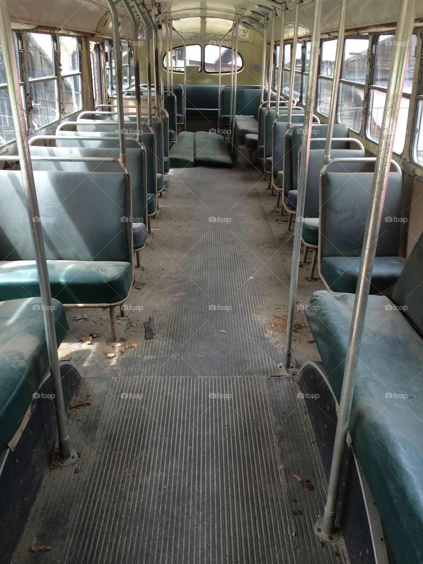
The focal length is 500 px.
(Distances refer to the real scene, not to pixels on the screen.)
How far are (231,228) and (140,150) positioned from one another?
1.85 m

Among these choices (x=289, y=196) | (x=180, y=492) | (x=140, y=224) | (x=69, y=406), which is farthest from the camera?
(x=289, y=196)

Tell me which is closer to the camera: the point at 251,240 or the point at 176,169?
the point at 251,240

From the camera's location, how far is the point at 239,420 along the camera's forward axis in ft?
8.71

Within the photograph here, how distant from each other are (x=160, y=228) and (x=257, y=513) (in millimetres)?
4157

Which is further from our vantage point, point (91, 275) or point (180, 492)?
point (91, 275)

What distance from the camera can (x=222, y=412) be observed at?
2721 mm

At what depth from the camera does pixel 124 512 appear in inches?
82.0

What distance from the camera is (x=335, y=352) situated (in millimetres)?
2275

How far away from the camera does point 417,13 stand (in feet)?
11.4

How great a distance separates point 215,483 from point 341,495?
578mm

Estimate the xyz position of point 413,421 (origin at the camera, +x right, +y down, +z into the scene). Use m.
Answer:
(0.73, 0.51, 1.80)

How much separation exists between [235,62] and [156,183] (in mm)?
5023

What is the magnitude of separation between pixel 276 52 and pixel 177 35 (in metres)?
2.66

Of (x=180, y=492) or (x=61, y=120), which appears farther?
(x=61, y=120)

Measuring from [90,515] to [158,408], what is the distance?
0.75 meters

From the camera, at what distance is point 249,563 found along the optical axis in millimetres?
1886

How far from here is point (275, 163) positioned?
6434 mm

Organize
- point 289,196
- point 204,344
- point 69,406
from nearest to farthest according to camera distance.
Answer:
point 69,406, point 204,344, point 289,196

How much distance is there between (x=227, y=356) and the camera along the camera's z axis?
10.7 ft

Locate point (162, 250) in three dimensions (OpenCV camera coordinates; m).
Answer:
(-0.51, -0.33, 5.16)

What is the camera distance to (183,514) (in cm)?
209

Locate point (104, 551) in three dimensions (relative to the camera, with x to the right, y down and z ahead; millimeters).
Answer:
(-412, 1037, 1915)
